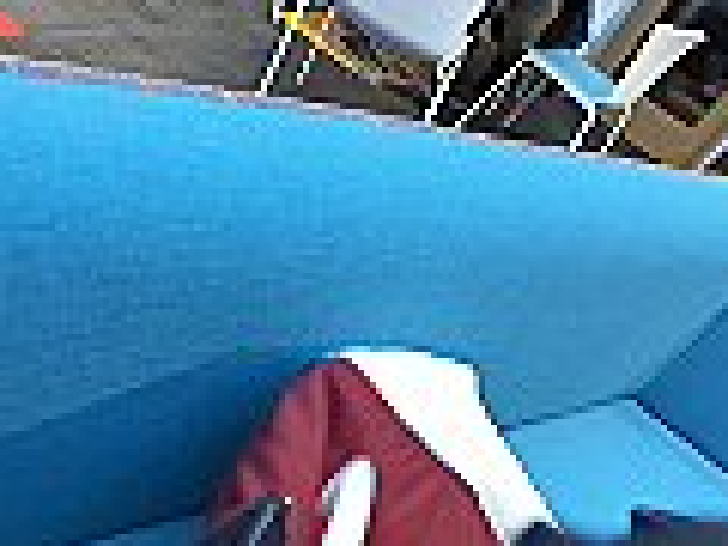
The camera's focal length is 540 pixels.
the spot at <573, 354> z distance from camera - 61.4 cm
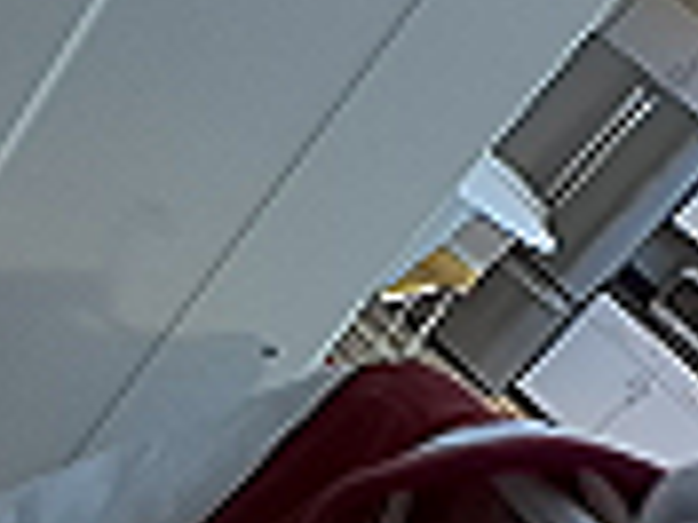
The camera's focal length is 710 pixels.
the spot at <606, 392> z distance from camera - 394.6 cm
